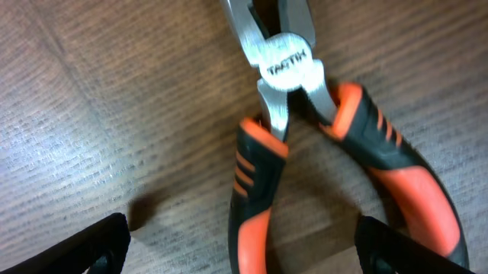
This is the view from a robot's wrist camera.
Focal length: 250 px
What distance separates the black-and-orange handle at (364, 134) from the camera? Report lengths in centimetres. 7.4
how far left-right is the black-and-orange handle at (364, 134) relative to the hand
Report lengths in centimetres. right: 3.7
